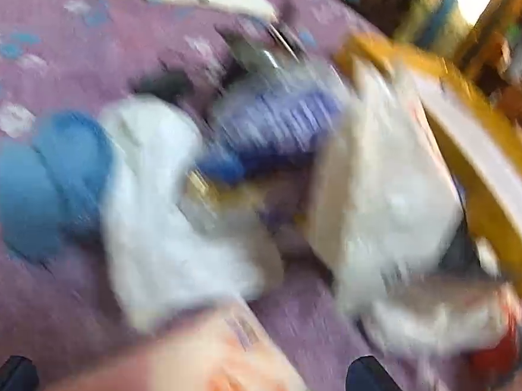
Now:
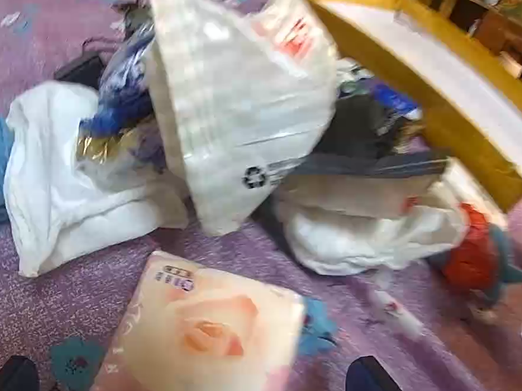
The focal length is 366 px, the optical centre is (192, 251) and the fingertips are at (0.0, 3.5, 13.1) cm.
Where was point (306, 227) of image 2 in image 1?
[384, 309]
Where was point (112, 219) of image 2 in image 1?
[213, 273]
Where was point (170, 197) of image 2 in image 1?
[275, 261]
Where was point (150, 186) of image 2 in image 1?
[258, 247]
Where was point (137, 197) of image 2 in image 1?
[243, 256]
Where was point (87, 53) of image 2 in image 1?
[172, 70]
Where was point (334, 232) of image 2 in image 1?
[403, 316]
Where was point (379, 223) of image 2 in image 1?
[440, 313]
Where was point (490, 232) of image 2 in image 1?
[517, 330]
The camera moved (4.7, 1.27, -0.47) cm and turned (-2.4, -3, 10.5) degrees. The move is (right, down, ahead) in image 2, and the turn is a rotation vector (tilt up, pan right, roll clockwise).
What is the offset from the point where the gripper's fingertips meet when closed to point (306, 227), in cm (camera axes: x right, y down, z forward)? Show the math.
Match in image 1: (384, 309)
Lens distortion: too large to triangulate
Estimated depth ≈ 14.4 cm
Right of the camera = (x - centre x) · depth / focal length = (306 - 192) · 14.4 / 366 = 4.5 cm
Down from the camera = (y - centre y) · depth / focal length = (227 - 251) · 14.4 / 366 = -0.9 cm
Offset = (right, down, depth) - fingertips = (4.5, -0.9, 14.4) - (0.0, 3.5, 13.1) = (4.5, -4.4, 1.3) cm
Would closing now pinch that exact spot? no
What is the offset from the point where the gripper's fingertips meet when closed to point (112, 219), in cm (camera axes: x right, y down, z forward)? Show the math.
Match in image 1: (213, 273)
Lens distortion: small
Corrected for the turn = (213, 273) rotated by (2.4, 3, -10.5) degrees = (234, 252)
Parallax in x = 234 - 112 = 122 px
Pixels from centre = 234 - 192 = 42 px
Depth = (focal length · move right - pixels from centre · move ahead) / parallax = (366 · 4.7 - 42 · (-0.47)) / 122 = (1720.2 - (-19.74)) / 122 = 1739.94 / 122 = 14.3 cm
Right of the camera = (x - centre x) · depth / focal length = (112 - 192) · 14.3 / 366 = -3.1 cm
Down from the camera = (y - centre y) · depth / focal length = (219 - 251) · 14.3 / 366 = -1.3 cm
Offset = (right, down, depth) - fingertips = (-3.1, -1.3, 14.3) - (0.0, 3.5, 13.1) = (-3.1, -4.8, 1.2) cm
Would closing now pinch that exact spot? no
